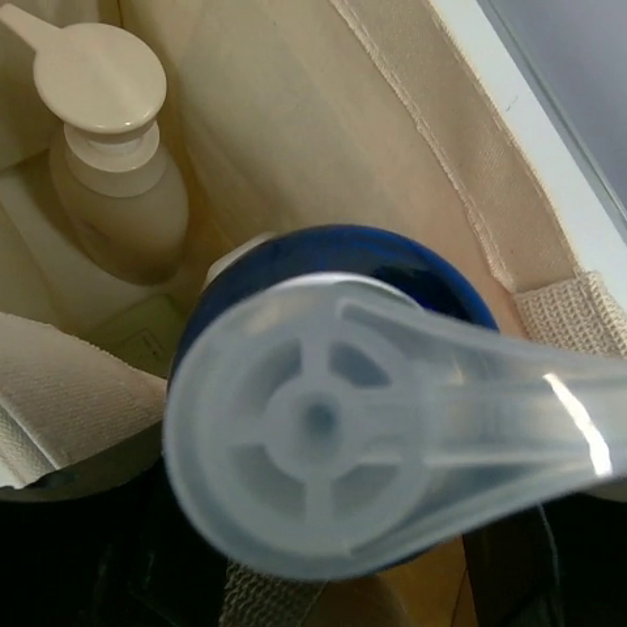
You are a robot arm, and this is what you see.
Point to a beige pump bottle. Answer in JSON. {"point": [112, 170]}
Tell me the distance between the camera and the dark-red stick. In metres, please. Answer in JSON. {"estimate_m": null}
